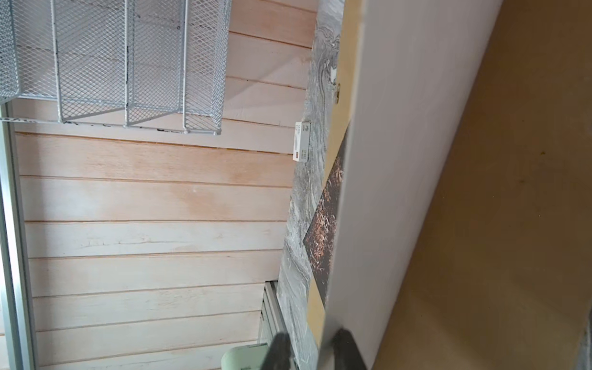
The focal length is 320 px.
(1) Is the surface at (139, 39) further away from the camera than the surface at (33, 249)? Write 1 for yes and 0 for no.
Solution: 0
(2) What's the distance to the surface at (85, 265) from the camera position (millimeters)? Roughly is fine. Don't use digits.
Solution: five hundred ninety-five millimetres
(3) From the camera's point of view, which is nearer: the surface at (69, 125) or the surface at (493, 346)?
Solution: the surface at (493, 346)
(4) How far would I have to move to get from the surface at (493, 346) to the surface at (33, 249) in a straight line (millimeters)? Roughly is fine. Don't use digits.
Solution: six hundred sixty-six millimetres
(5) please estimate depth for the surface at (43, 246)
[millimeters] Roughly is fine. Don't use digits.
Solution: five hundred sixty-four millimetres
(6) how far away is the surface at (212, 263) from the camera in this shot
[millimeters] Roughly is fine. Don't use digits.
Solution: six hundred sixty-five millimetres
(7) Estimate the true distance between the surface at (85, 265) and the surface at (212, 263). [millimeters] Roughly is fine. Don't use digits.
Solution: two hundred fifteen millimetres
